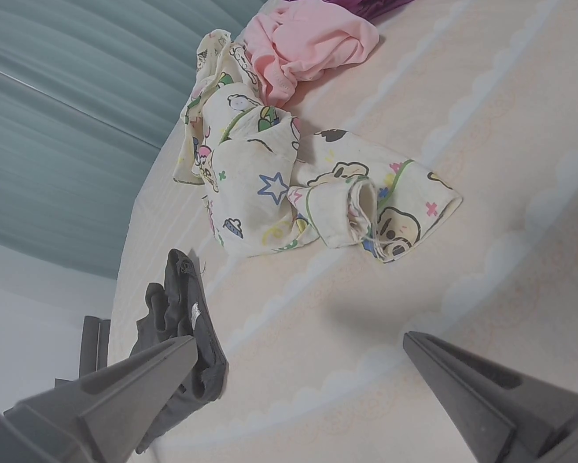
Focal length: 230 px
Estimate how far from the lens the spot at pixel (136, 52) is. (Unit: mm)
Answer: 974 millimetres
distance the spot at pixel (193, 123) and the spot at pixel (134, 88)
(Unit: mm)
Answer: 1469 millimetres
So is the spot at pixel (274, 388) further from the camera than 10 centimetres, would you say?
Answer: yes
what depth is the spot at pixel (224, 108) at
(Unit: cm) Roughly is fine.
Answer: 18 centimetres
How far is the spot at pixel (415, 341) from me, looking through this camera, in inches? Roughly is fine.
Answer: 3 inches
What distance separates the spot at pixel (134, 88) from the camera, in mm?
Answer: 1118 millimetres
